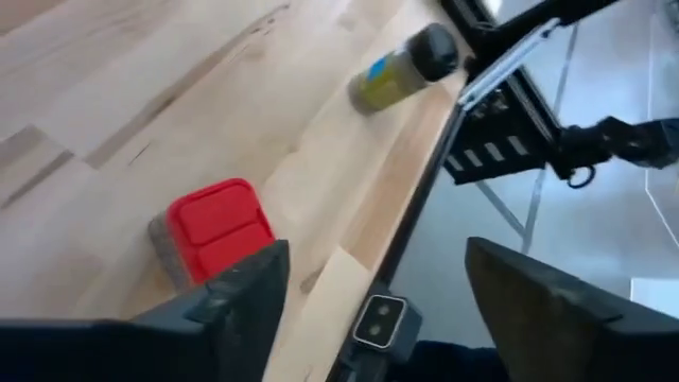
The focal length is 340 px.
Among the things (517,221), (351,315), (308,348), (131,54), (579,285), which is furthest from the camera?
(517,221)

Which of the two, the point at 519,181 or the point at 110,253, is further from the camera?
the point at 519,181

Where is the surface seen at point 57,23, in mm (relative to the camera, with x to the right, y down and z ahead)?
(-183, -110, 219)

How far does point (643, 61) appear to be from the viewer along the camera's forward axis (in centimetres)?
393.4

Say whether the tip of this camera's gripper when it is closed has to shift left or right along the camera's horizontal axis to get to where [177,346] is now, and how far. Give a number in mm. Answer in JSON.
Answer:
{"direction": "left", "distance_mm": 34}

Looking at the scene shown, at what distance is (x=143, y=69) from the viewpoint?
0.24 meters

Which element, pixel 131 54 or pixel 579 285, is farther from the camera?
pixel 131 54

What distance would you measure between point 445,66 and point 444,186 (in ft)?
4.85

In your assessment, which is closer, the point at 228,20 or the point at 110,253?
the point at 110,253

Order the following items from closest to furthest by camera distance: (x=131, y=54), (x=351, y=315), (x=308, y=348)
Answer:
(x=131, y=54), (x=308, y=348), (x=351, y=315)

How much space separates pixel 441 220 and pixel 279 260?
1.63 meters

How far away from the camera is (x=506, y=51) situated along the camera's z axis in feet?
1.60

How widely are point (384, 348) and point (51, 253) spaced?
23.1cm

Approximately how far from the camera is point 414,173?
0.40m

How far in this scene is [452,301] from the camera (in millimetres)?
1577

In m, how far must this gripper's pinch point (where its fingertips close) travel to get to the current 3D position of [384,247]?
0.25

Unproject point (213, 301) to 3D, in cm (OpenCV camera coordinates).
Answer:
(-2.5, 2.1, 6.5)

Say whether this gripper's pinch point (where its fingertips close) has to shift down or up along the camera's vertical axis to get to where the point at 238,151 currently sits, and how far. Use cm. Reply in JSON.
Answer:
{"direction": "up", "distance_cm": 5.3}

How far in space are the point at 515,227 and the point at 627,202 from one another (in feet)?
6.92

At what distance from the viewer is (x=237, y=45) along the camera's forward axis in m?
0.29

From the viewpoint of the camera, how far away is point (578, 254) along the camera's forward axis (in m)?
2.47

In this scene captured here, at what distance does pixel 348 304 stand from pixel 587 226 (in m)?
3.01

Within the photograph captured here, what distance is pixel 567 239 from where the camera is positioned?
241.5 cm

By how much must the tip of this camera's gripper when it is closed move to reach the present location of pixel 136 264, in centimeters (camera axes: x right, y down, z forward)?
(-14.5, 2.7, 11.3)

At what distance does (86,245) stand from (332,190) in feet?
0.63

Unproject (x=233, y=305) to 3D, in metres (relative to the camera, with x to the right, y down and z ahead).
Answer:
(-0.021, 0.022, 0.067)

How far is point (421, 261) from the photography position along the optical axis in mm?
1506
